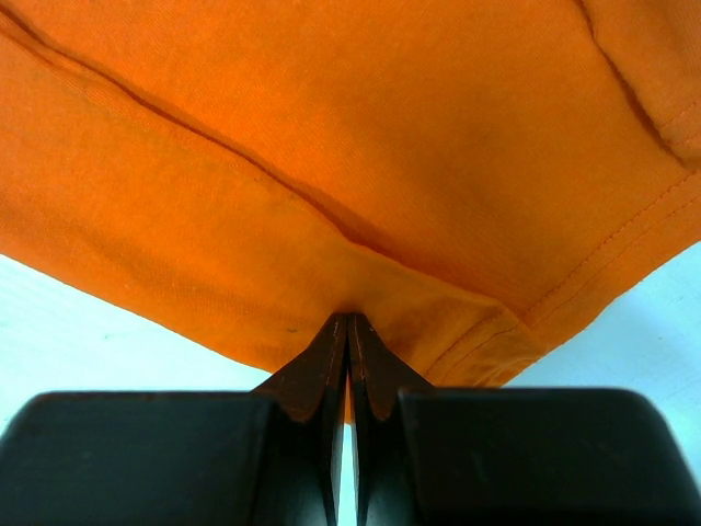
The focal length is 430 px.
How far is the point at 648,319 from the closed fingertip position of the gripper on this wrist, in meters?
0.106

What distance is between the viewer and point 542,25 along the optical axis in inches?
4.16

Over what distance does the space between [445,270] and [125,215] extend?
0.100 metres

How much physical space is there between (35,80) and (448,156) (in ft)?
0.362

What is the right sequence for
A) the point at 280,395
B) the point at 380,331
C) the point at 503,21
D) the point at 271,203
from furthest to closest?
1. the point at 380,331
2. the point at 271,203
3. the point at 503,21
4. the point at 280,395

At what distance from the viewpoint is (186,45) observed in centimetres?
10.7

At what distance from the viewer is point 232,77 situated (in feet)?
0.363

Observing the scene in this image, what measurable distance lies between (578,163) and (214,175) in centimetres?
10.4

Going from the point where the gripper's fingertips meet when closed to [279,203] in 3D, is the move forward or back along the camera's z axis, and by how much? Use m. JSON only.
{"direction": "back", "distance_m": 0.023}

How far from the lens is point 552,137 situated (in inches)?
4.68

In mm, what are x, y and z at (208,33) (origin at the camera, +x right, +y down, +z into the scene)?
(-34, -56, 106)

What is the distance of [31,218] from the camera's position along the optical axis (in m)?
0.128

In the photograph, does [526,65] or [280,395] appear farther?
[526,65]

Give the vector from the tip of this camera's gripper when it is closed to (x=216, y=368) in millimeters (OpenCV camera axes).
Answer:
(-49, 19, 11)

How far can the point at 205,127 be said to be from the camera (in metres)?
0.117

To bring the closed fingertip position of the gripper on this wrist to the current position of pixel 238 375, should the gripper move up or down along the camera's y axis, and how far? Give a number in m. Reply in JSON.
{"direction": "down", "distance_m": 0.022}

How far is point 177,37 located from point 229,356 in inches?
3.99

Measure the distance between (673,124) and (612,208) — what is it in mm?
27

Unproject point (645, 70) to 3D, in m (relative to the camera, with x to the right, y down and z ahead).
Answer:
(0.077, -0.049, 0.109)

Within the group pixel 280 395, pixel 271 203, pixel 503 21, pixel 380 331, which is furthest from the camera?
pixel 380 331

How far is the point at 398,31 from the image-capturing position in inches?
4.18

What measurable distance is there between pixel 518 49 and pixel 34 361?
190mm

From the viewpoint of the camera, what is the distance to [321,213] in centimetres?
12.9

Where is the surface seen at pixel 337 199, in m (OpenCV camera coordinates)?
(-0.003, -0.018, 0.127)

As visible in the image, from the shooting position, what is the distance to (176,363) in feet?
0.522

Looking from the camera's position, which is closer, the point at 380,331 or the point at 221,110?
the point at 221,110
